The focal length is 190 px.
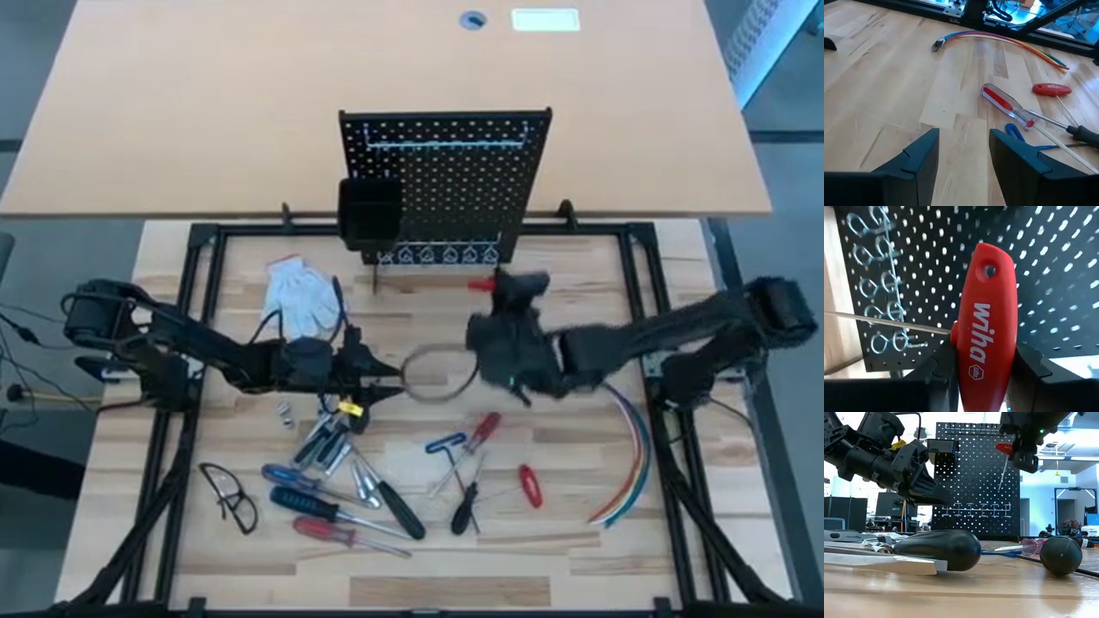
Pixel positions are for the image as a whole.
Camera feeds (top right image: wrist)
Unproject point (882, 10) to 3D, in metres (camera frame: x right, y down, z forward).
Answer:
(-0.234, -0.275, 0.534)

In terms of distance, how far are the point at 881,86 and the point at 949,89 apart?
0.11 m

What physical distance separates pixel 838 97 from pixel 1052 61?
0.48m

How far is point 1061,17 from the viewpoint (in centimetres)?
52.3

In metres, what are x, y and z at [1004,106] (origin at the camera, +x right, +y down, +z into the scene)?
(0.064, 0.006, 0.285)

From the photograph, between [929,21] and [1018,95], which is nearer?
[1018,95]

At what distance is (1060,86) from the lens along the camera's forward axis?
37.9 centimetres

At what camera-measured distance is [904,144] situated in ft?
0.68

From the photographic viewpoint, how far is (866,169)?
0.573 feet

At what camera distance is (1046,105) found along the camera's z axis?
1.124ft

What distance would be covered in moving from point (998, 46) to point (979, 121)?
12.18 inches

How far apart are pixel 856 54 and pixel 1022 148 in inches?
13.56

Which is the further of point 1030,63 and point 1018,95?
point 1030,63

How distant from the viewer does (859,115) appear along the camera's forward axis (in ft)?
0.73

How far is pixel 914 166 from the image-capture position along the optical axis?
61mm

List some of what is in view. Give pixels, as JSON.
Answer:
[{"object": "clear red-cored screwdriver", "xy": [1005, 103]}]

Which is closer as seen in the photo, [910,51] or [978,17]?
[910,51]

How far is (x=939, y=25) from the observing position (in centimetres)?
53.9
